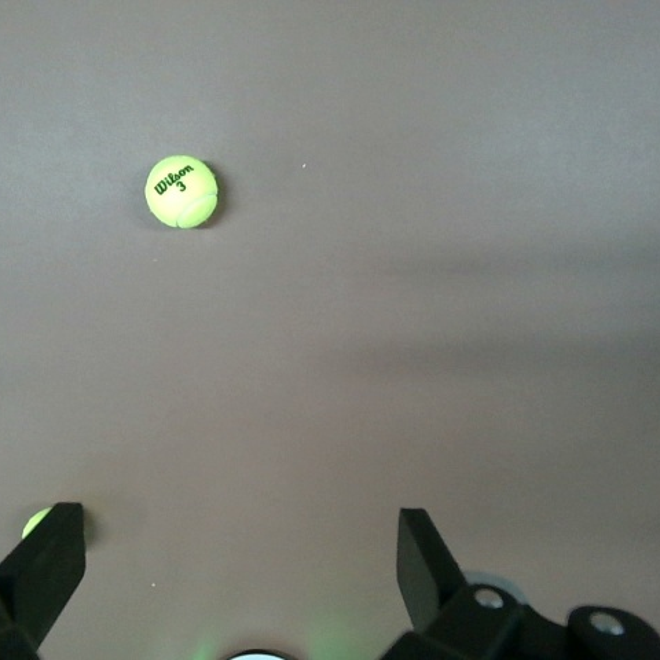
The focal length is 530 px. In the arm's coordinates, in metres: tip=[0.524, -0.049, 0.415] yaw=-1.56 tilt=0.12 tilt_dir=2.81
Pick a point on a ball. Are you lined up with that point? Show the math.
Ball: pixel (180, 191)
Going straight down, the gripper lands at: (280, 317)
Error right in the picture ≈ -0.089 m
Error up in the picture ≈ 0.129 m
Picture right, in the arm's axes = (cos(yaw), sin(yaw)) = (cos(-1.56), sin(-1.56)) = (0.011, -1.000)
Picture up, in the arm's axes = (-sin(yaw), cos(yaw)) = (1.000, 0.011)
Move = error right × picture right + error up × picture up = -0.089 × (0.011, -1.000) + 0.129 × (1.000, 0.011) = (0.128, 0.090) m
Target = tip + move = (0.524, -0.049) + (0.128, 0.090) = (0.652, 0.041) m
Length of the move = √(0.128² + 0.090²) = 0.156 m
Lined up (within 0.02 m)? 0.156 ≥ 0.02, so no
